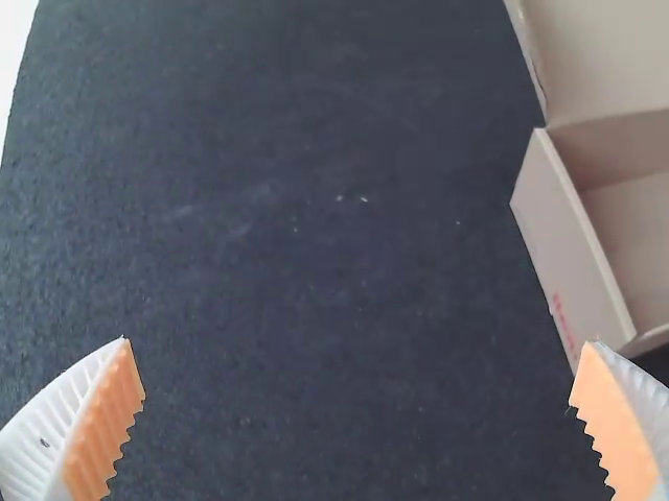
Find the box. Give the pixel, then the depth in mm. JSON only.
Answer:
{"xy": [581, 260], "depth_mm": 278}

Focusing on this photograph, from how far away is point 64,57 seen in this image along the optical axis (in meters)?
0.461

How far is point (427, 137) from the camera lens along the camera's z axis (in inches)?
15.64

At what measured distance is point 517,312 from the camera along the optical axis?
34.4 centimetres

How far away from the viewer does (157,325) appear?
1.144ft

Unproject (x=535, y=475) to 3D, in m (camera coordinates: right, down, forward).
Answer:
(0.103, 0.126, 0.303)

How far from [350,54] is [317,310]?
8.34 inches

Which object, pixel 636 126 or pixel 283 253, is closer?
pixel 636 126

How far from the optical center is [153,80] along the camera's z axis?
17.11 inches

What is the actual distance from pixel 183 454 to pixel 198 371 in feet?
0.177

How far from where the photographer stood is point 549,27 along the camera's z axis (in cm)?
26.1

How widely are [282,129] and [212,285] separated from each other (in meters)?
0.126

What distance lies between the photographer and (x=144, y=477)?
30.9 centimetres

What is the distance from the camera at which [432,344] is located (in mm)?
338

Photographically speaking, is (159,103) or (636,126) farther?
(159,103)

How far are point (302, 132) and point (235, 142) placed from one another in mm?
49

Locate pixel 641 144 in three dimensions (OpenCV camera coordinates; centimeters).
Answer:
(18.2, -7.6, 32.6)

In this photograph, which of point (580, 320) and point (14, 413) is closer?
point (580, 320)
